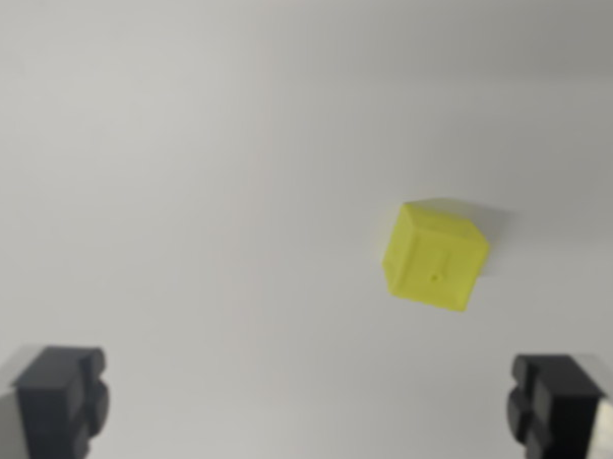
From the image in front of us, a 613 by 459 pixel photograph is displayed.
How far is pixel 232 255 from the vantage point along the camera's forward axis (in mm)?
410

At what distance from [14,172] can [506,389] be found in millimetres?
436

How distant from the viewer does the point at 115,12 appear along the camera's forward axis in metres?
0.349

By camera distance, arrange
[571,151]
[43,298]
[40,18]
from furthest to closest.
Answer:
[43,298], [571,151], [40,18]

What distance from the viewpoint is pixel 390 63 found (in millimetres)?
357

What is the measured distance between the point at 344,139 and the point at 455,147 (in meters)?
0.082

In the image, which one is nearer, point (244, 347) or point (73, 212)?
point (73, 212)

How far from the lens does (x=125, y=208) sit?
1.302 ft

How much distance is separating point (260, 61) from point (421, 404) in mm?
319

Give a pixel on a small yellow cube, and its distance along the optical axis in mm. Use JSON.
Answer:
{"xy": [435, 257], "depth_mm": 351}

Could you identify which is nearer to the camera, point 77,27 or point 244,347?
point 77,27

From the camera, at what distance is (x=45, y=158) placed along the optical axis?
384 millimetres

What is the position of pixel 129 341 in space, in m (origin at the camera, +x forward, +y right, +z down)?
(0.438, -0.149, 0.095)

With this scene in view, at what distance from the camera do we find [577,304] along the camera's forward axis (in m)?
0.421

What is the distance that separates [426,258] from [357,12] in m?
0.173

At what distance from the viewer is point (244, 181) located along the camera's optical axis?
0.389 metres

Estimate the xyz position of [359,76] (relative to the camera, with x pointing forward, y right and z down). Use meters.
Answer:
(0.361, 0.037, -0.107)

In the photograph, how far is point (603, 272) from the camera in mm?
410
